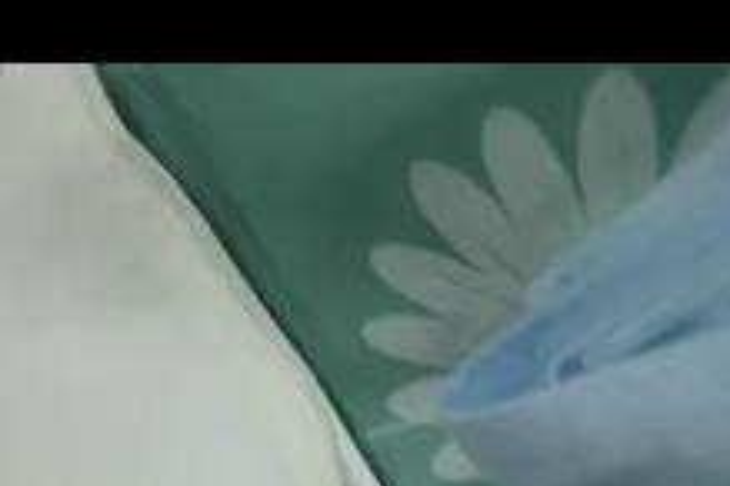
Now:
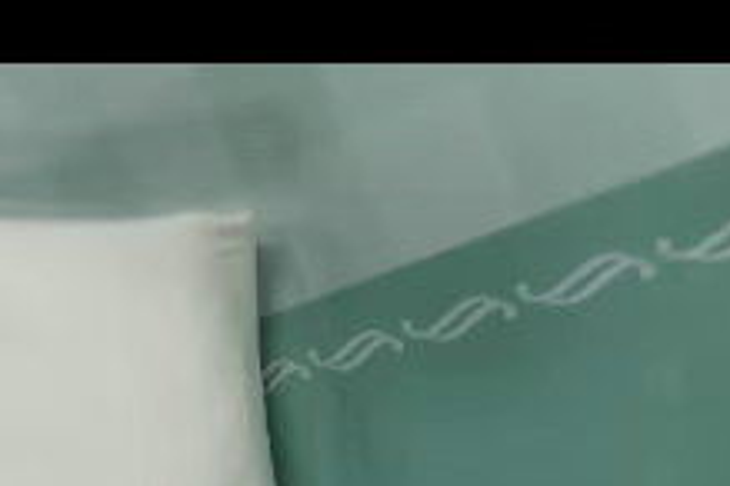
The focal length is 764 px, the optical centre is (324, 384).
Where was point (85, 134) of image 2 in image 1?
out of view
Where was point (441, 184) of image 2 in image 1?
out of view
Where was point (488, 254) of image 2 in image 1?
out of view
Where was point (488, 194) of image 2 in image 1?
out of view
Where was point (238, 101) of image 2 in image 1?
out of view
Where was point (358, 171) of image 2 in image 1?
out of view
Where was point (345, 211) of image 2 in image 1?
out of view
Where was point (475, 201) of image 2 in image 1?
out of view
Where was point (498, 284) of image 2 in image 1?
out of view
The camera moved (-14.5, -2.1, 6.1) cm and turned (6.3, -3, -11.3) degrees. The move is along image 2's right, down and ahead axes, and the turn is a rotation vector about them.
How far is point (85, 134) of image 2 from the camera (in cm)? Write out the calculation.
Same point in image 1: out of view, so can't triangulate
Depth ≈ 26.8 cm
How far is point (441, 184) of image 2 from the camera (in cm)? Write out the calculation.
Same point in image 1: out of view, so can't triangulate
Depth ≈ 20.5 cm
